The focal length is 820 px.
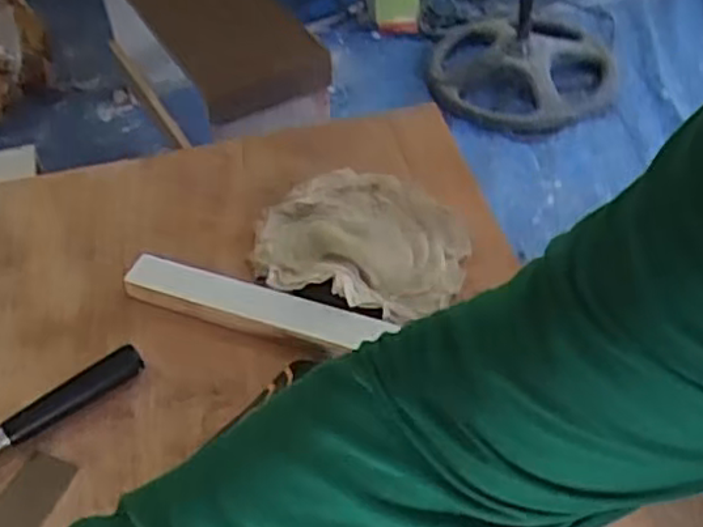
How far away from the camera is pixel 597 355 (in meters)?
0.260

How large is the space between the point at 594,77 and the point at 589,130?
0.234 meters

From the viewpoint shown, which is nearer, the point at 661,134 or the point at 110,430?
the point at 110,430

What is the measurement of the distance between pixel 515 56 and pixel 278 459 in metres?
1.723

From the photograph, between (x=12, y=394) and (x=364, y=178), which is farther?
(x=364, y=178)

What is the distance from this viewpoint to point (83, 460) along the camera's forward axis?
594 mm

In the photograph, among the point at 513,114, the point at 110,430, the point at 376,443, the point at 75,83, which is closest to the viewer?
the point at 376,443

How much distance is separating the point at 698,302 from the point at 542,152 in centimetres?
169.0

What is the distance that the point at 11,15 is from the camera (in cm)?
207.0

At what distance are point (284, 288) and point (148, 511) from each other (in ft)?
1.036

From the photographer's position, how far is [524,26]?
2059 mm

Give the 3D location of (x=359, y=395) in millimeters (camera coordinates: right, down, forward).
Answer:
(3, 55, 342)

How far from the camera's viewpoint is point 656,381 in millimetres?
254

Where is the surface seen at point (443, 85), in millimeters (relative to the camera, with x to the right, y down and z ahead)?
(217, -422, 1950)

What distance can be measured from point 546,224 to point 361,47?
68.0cm

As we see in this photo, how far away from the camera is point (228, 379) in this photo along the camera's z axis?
24.94 inches

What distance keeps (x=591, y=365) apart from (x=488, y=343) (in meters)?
0.048

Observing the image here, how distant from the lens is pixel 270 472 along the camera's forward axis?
34.7cm

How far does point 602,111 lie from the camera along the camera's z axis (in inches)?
75.90

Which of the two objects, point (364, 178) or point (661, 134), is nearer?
point (364, 178)

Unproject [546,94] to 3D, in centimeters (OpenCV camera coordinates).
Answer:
(45.5, -39.4, 191.8)

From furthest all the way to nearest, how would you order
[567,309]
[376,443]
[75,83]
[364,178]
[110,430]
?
[75,83]
[364,178]
[110,430]
[376,443]
[567,309]

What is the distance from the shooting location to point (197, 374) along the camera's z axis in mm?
647
